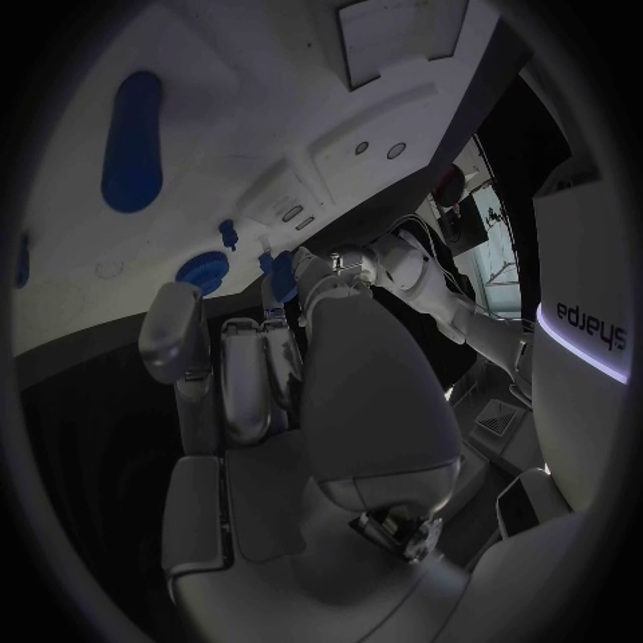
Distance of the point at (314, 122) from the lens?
0.090 m.
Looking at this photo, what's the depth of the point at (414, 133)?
It's roughly 0.129 m from the lens.
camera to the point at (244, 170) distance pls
I'd say 0.101 m.
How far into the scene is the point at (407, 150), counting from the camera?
The point at (407, 150) sits about 0.156 m away.
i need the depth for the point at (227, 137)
The depth is 0.070 m.
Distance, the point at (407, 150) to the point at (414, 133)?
The distance is about 0.028 m.
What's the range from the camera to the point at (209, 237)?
Close to 0.145 m.
